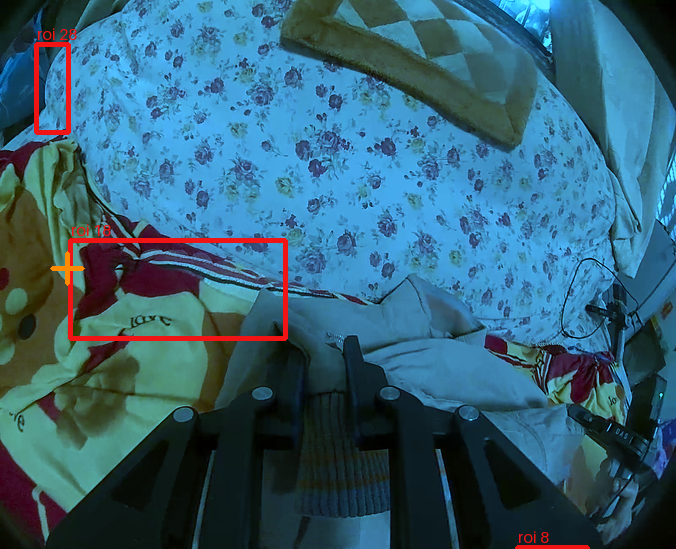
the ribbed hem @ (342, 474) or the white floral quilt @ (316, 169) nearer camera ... The ribbed hem
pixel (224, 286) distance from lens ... 303 millimeters
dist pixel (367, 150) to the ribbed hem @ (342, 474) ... 335 millimeters
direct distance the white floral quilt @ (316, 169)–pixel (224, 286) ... 183 millimeters
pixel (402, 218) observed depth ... 331 millimeters
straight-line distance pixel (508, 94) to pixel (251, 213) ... 432 millimeters
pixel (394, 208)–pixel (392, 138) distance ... 98 millimeters
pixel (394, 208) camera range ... 328 millimeters
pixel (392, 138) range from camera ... 309 millimeters
